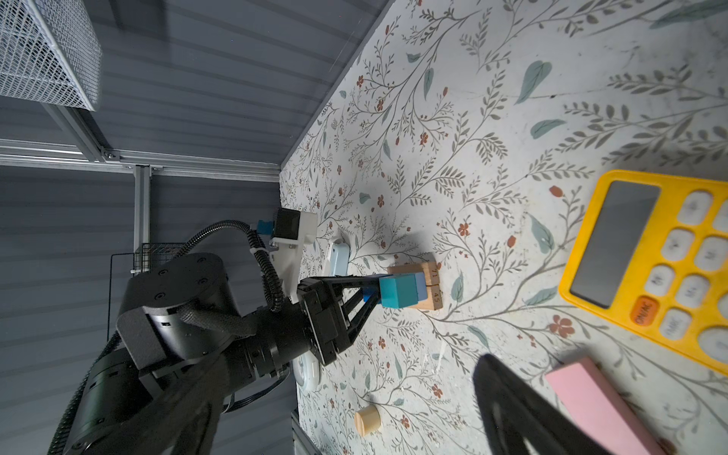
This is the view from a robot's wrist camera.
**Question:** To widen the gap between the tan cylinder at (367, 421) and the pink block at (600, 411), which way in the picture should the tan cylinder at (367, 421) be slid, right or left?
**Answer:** left

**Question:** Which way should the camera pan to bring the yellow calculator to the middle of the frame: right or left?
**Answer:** right

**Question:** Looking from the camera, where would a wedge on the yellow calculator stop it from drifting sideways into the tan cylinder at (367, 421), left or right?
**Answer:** left

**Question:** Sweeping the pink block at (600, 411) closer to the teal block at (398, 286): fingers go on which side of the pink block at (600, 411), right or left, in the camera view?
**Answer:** right

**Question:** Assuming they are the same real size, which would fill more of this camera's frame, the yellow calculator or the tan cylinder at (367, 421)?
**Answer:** the yellow calculator

